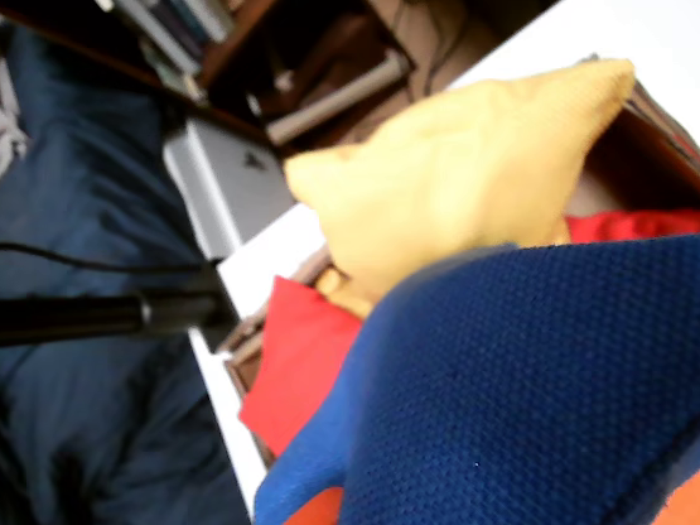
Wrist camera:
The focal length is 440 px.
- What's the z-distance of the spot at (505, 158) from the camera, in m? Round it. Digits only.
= 0.13
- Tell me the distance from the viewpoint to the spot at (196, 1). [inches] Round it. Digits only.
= 28
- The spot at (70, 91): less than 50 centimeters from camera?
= no
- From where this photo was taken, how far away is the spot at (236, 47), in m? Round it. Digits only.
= 0.80
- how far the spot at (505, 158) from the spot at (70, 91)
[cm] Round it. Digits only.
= 86
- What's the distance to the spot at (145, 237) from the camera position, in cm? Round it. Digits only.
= 66
